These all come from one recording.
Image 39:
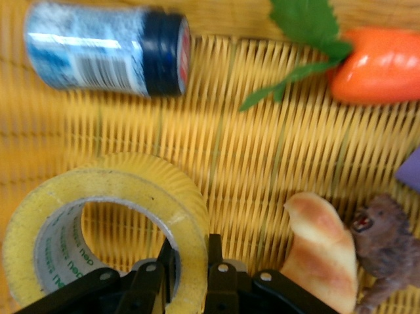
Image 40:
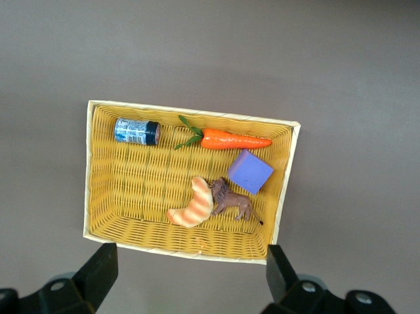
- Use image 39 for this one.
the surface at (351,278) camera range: 0.162 metres
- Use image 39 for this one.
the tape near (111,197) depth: 0.125 metres
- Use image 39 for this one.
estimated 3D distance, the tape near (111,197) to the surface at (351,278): 0.156 metres
